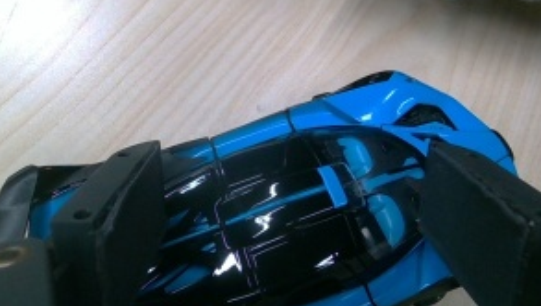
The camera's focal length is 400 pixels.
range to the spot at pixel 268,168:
9.6 cm
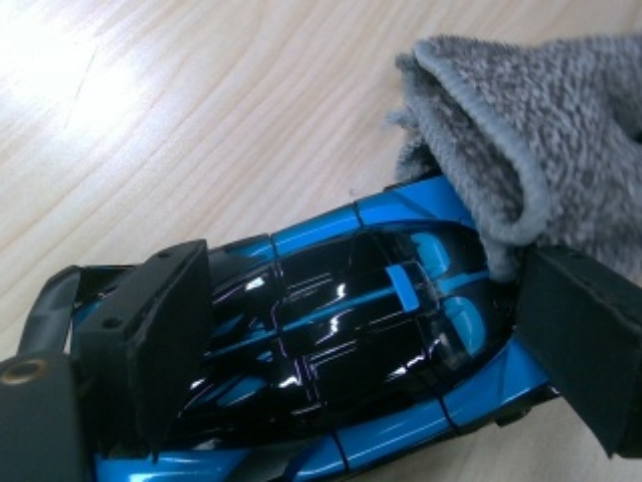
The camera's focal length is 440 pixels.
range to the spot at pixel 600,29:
17.8 cm
